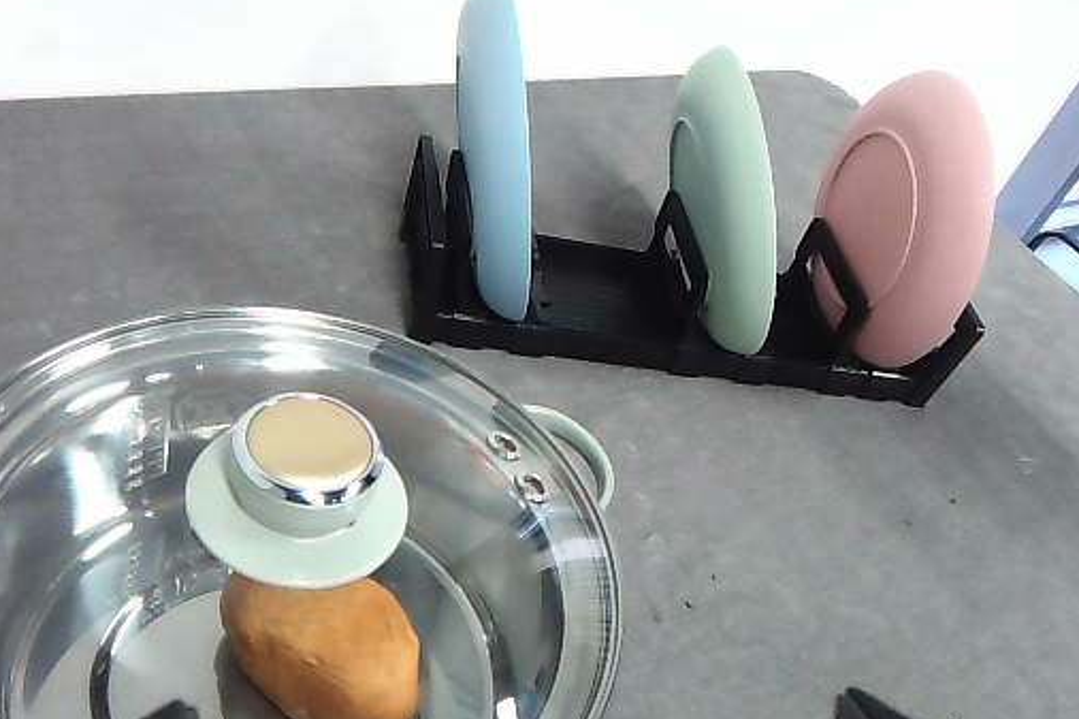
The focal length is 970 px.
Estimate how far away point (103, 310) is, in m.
0.584
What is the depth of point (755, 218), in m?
0.598
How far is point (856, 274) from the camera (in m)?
0.697
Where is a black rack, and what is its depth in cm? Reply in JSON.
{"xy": [610, 306], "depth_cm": 72.3}
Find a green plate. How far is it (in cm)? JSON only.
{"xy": [719, 148], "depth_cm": 58.9}
